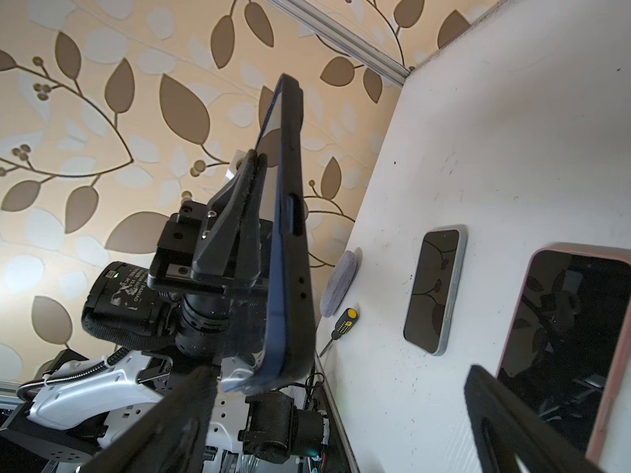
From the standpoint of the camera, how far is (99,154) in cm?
62.6

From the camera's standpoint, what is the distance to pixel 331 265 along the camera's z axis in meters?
0.77

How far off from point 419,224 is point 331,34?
0.54m

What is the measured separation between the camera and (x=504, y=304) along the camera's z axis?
24.7 centimetres

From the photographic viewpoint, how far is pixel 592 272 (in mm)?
181

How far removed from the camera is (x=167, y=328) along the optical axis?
0.26 metres

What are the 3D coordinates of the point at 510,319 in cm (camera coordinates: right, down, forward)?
(18.6, 7.4, 23.9)

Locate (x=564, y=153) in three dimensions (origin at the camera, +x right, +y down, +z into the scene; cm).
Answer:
(24.1, -7.6, 23.4)

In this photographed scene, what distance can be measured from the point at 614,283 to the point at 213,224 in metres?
0.29

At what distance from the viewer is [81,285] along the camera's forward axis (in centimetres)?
65.9

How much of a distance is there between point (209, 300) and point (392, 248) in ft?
1.13

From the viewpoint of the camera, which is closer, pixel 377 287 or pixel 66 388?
pixel 66 388

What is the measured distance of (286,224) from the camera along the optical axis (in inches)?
3.98

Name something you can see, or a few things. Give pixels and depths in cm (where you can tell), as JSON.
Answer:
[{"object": "pink-rimmed handset", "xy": [565, 348], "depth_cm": 18.6}, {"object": "pale-edged handset", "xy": [434, 290], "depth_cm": 33.1}, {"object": "phone", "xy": [269, 130]}]

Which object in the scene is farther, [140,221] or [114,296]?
[140,221]

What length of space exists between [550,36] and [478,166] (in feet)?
0.52

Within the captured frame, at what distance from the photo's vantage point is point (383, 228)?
534 millimetres

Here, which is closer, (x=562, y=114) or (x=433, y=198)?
(x=562, y=114)
